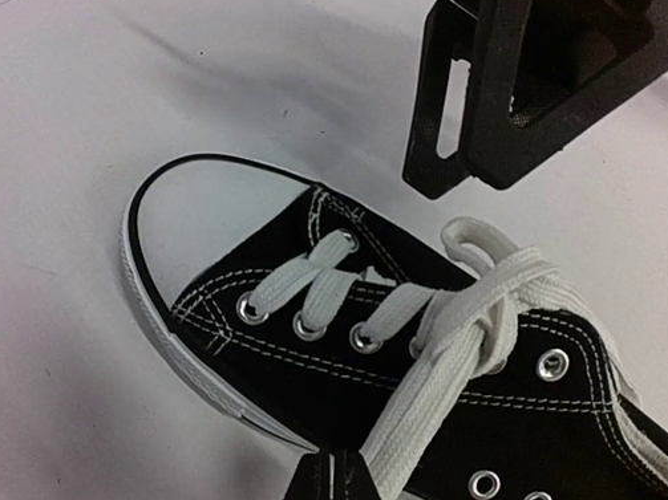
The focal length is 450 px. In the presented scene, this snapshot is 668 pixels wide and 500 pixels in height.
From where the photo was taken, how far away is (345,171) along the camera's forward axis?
0.705 ft

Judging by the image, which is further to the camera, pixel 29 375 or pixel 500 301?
pixel 29 375

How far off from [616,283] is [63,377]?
0.249 m

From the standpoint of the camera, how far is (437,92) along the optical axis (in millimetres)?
154

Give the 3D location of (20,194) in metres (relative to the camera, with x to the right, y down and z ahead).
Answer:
(-0.157, -0.027, 0.188)

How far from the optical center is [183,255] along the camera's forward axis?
134 millimetres

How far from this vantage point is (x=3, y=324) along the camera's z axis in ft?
0.496

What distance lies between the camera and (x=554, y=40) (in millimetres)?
127

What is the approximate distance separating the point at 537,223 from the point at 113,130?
22.6 centimetres

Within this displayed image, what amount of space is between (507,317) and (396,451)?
4.2 cm

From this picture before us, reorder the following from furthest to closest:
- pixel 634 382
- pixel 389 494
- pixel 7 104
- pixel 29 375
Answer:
pixel 7 104 > pixel 634 382 > pixel 29 375 > pixel 389 494

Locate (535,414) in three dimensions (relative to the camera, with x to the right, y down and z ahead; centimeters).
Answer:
(5.5, 4.5, 11.0)

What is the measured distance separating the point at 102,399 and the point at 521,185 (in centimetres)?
21.9

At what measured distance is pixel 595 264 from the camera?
20.0 centimetres

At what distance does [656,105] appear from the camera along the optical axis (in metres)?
0.305

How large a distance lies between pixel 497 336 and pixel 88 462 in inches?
5.41

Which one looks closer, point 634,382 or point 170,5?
point 634,382

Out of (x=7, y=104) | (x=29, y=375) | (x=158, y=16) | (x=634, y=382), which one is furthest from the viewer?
(x=158, y=16)

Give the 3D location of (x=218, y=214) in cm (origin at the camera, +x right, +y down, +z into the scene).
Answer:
(-3.8, -1.2, 14.4)

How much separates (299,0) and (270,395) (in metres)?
0.304

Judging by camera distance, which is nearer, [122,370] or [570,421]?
[570,421]

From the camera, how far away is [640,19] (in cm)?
8.8

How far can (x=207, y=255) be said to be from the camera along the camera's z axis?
0.442 feet
